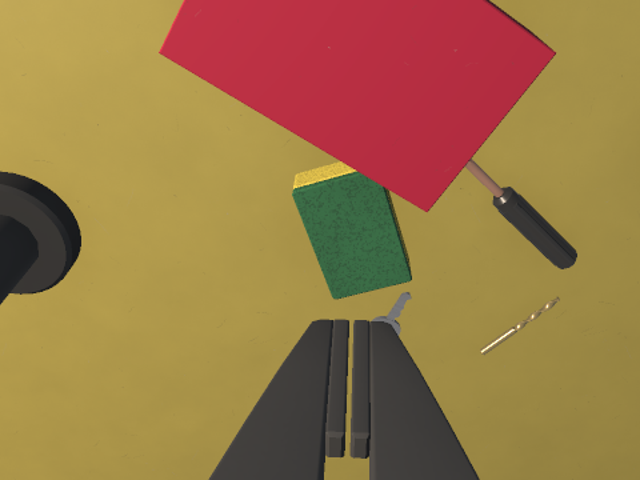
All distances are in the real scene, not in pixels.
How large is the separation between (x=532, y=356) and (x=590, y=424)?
0.332ft

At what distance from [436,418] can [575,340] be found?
1.462ft

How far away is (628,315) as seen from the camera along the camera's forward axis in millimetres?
461

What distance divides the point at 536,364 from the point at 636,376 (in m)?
0.087

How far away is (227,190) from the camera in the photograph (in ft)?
1.377

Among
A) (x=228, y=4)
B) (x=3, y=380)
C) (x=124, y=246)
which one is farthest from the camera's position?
(x=3, y=380)

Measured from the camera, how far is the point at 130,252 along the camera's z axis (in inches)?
17.70

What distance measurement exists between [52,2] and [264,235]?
19.4 cm

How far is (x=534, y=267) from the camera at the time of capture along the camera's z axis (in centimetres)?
44.2

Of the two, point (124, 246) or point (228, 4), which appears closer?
point (228, 4)

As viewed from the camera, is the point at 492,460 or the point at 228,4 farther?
the point at 492,460

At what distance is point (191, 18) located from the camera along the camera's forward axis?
311mm

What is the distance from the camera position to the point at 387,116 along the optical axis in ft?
1.090

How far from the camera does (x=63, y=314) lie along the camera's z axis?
48.2 cm

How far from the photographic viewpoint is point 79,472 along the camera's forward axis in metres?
0.580

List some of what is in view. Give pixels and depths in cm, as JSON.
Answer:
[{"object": "screwdriver", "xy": [527, 220], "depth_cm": 40.2}, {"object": "key", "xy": [395, 312], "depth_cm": 46.5}, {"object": "sponge", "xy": [351, 230], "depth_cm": 39.8}, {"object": "box", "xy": [368, 76], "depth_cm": 32.1}]

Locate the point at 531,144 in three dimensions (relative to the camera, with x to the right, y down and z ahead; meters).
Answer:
(0.139, -0.063, 0.392)

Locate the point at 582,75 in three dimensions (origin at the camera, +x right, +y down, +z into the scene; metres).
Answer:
(0.162, -0.102, 0.368)
